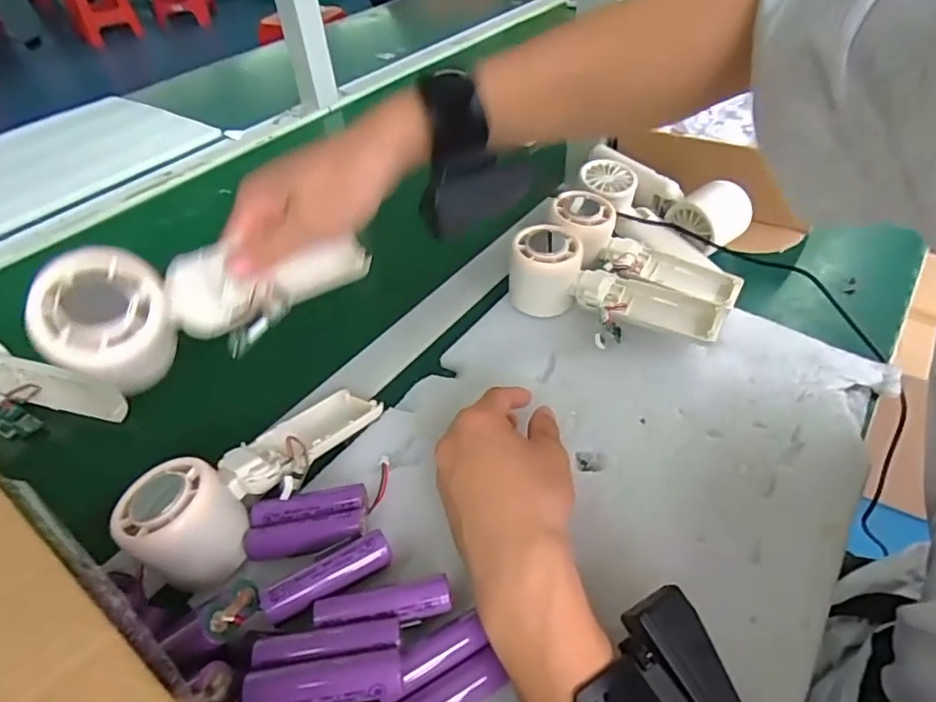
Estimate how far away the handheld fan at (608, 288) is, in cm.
44.6
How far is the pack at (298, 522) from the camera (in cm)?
32.9
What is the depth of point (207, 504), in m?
0.329
